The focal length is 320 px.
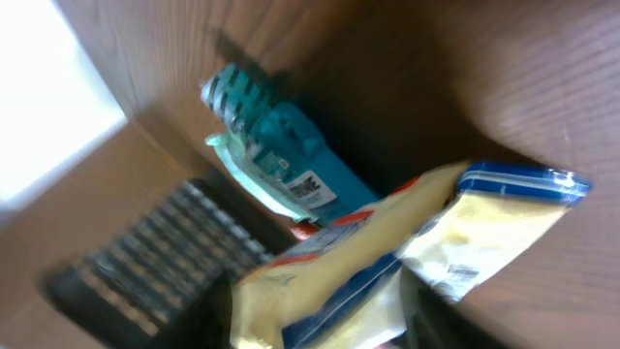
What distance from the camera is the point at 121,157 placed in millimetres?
873

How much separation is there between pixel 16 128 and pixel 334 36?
2.276ft

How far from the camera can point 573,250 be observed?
5.22 inches

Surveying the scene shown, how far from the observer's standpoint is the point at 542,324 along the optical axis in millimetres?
194

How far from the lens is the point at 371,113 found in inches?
6.08

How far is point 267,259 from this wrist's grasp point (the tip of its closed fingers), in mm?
456

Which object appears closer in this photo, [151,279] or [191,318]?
[191,318]

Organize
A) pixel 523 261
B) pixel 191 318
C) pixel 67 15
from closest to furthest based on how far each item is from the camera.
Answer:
pixel 191 318 → pixel 523 261 → pixel 67 15

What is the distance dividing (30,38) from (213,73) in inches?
15.73

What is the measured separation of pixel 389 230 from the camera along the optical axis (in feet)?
0.338

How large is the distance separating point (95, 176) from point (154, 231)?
1.673 feet

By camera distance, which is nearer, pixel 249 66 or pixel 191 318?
pixel 191 318

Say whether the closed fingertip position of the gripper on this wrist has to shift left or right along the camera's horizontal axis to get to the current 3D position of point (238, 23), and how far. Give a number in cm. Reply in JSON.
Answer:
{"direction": "left", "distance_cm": 3.8}

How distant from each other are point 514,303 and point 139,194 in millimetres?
907

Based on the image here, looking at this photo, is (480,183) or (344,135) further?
(344,135)

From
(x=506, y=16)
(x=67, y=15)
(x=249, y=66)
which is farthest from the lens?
(x=67, y=15)

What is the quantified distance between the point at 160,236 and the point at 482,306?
1.405ft

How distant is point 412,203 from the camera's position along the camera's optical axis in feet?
0.363

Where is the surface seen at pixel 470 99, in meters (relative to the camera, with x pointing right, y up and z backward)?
(0.058, 0.026, -0.112)

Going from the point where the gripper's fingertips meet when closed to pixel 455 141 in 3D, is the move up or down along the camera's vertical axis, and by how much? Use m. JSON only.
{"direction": "up", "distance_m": 0.048}

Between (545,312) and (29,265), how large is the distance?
1016mm

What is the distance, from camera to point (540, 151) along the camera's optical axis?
0.109 m

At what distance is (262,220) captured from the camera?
21.36 inches

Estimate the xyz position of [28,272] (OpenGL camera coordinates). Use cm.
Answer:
(-68.0, -24.3, -76.0)

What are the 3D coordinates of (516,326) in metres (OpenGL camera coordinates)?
(0.148, -0.108, -0.219)

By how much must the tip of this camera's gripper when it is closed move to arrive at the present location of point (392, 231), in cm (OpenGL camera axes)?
(2.8, 1.6, -0.8)

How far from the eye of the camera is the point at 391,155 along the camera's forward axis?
0.168 m
